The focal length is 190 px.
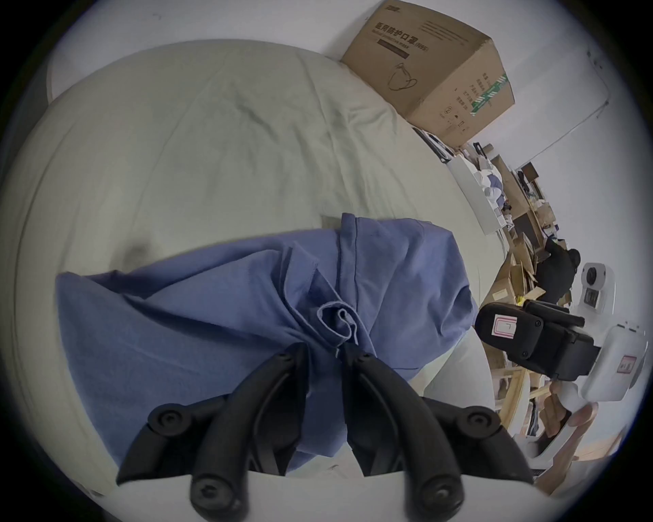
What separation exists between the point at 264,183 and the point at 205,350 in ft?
0.52

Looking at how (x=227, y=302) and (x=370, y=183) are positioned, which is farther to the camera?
(x=370, y=183)

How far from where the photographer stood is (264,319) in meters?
0.12

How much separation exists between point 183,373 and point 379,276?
0.581 feet

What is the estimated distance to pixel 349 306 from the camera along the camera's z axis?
0.473 feet

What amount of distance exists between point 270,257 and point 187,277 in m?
0.07

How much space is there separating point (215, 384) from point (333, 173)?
24.8 centimetres

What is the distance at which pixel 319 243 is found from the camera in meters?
0.17

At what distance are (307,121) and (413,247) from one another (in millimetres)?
246

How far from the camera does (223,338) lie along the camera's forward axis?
0.11m

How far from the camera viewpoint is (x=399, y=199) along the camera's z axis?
0.28 meters

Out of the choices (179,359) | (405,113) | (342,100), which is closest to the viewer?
(179,359)

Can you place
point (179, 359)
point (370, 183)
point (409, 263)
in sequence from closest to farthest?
point (179, 359) < point (409, 263) < point (370, 183)

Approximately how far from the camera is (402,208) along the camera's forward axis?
10.59 inches

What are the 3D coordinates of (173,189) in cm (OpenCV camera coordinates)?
(-14.3, -6.7, 13.4)

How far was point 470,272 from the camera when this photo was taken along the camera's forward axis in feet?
1.06

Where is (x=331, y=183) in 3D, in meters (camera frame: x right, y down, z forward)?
(0.006, -0.094, 0.219)

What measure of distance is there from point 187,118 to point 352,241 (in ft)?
0.88

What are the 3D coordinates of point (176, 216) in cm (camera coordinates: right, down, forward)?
(-12.9, -3.9, 13.1)

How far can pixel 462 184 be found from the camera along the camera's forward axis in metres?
0.50

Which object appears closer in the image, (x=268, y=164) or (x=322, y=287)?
(x=322, y=287)

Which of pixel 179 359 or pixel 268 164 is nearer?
pixel 179 359

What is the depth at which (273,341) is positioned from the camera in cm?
12.0
